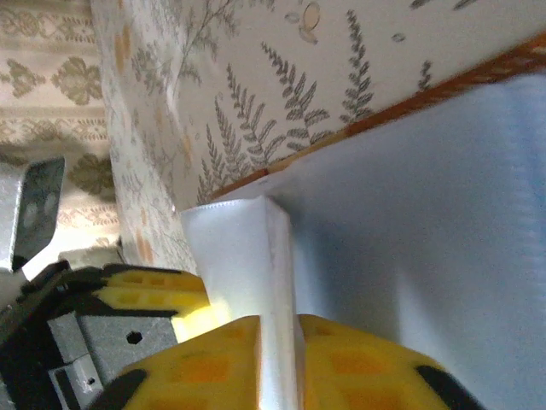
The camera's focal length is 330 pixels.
From the camera, how far is the surface at 119,110? Answer in m. Reply in plain English.
The surface at 119,110 is at a depth of 0.37 metres.
From the viewpoint of this shot, is the surface at 368,43 under 0.065 metres away? Return a boolean.
False
how far is it the surface at 119,110 to the surface at 33,249
Answer in m. Reply in plain English.
From the surface at 119,110 to the surface at 33,249 it is 0.28 metres.
which is deeper the surface at 337,247 or the surface at 503,255
Reply in plain English.
Between the surface at 503,255 and the surface at 337,247, the one that lies farther from the camera is the surface at 337,247.
Length of the straight line joining the surface at 503,255 and the surface at 337,247? Answer in m. Reply in plain English.
The 3D distance between the surface at 503,255 and the surface at 337,247 comes to 0.04 metres.
Which of the surface at 481,63 or the surface at 33,249 is the shorter distance from the camera? Reply in plain English.
Between the surface at 481,63 and the surface at 33,249, the one closer to the camera is the surface at 481,63.
